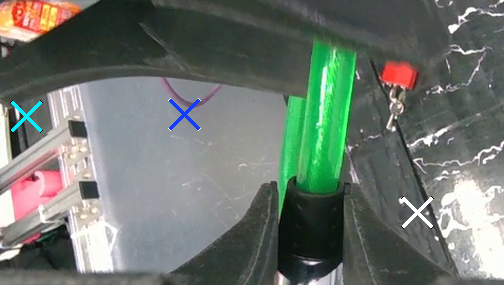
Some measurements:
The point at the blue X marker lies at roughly 67.7 centimetres from the camera.
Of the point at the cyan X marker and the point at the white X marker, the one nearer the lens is the point at the white X marker.
